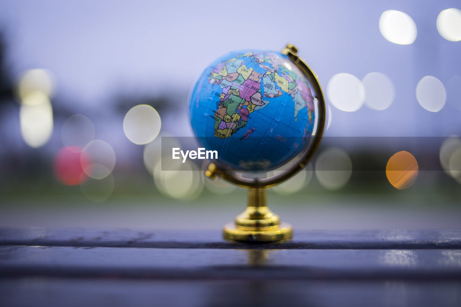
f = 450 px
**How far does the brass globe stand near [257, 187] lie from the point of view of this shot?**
Looks like 0.318 meters.

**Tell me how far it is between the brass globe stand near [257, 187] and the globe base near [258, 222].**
About 0.024 meters.

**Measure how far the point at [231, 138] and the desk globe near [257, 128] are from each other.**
Somewhere around 0.018 meters.

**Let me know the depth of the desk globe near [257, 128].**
Estimated at 0.287 meters.

